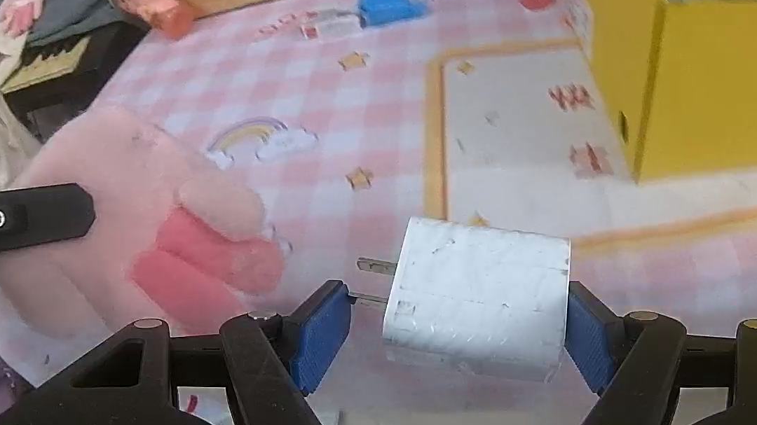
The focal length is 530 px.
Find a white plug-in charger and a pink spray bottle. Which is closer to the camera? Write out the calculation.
White plug-in charger: at (479, 306), depth: about 12.6 cm
Pink spray bottle: at (148, 5), depth: about 49.4 cm
Comparison: 12.6 < 49.4
Closer to the camera: white plug-in charger
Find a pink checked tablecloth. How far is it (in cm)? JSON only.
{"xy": [326, 93], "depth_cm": 39.7}
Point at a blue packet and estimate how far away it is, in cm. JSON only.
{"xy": [390, 8], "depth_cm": 45.1}
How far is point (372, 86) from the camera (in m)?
0.40
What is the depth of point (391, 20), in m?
0.46
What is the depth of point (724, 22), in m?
0.22
